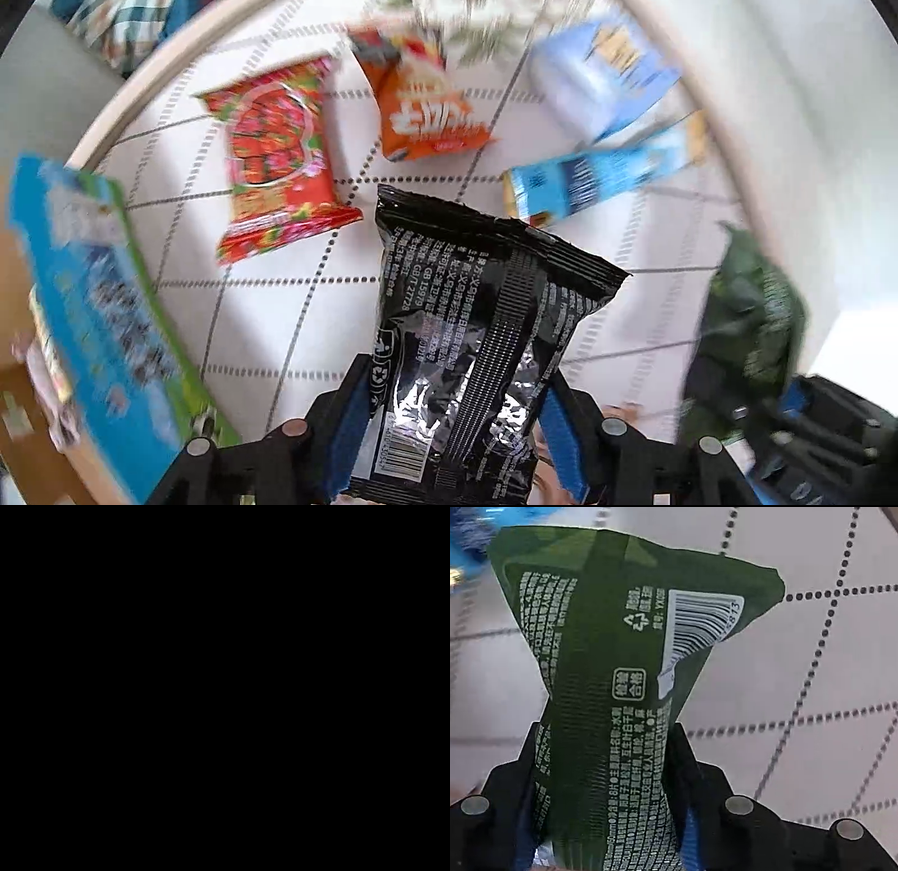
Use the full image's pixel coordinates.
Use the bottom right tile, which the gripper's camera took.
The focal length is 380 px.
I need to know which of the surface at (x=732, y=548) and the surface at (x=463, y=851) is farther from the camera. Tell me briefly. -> Farther: the surface at (x=732, y=548)
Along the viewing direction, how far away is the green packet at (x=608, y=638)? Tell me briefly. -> 8.8 centimeters, roughly.
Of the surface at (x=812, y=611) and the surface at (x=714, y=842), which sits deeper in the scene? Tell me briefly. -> The surface at (x=812, y=611) is further.
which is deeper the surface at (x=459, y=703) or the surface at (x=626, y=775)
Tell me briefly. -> The more distant is the surface at (x=459, y=703).
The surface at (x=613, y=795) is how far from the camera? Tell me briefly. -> 9.0 centimeters or so.
